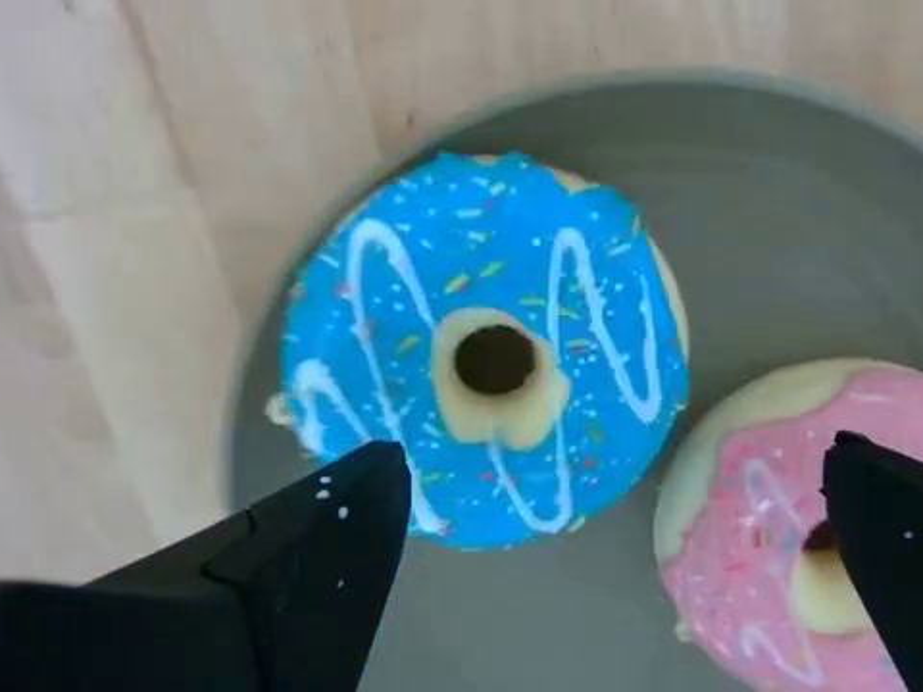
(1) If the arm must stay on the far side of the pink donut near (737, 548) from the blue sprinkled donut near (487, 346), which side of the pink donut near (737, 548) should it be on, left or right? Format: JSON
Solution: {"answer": "right"}
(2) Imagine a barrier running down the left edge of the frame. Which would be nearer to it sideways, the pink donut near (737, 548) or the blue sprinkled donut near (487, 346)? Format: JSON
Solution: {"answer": "the blue sprinkled donut"}
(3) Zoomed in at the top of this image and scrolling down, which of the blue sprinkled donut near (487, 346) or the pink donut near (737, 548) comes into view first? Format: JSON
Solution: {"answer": "the blue sprinkled donut"}
